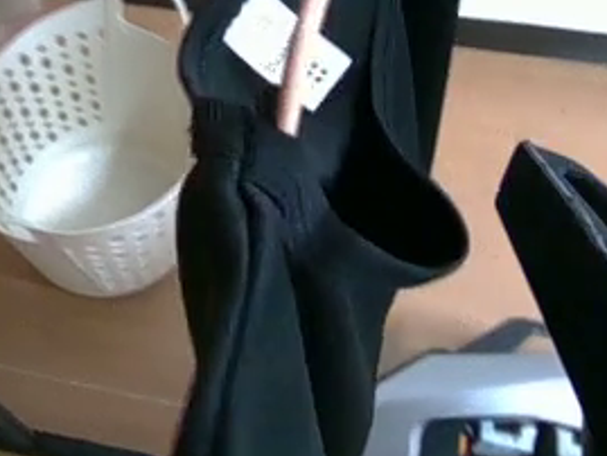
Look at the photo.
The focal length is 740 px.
Is the spot at (21,186) at less than 2 meters from the camera?
(1) Yes
(2) No
Answer: (1) Yes
Estimate the camera's range to the spot at (599,118).
(1) 2.7 meters
(2) 1.5 meters
(3) 4.9 meters
(4) 8.7 meters
Answer: (2) 1.5 meters
depth of the spot at (170,339)
(1) 4.0 meters
(2) 1.2 meters
(3) 2.2 meters
Answer: (2) 1.2 meters
What is the distance between the spot at (68,251) and the spot at (170,339), measured point to point?
(1) 0.3 meters
(2) 0.1 meters
Answer: (1) 0.3 meters
